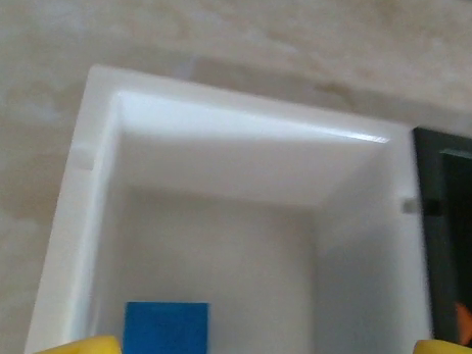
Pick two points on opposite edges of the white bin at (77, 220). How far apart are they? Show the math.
Physical span: about 12.1 cm
Edges: (52, 228), (427, 301)
Span in the image = sqrt((427 - 52)^2 + (301 - 228)^2) = 382 px
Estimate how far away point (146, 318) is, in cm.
15.3
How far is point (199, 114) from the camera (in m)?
0.148
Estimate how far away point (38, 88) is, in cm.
20.5
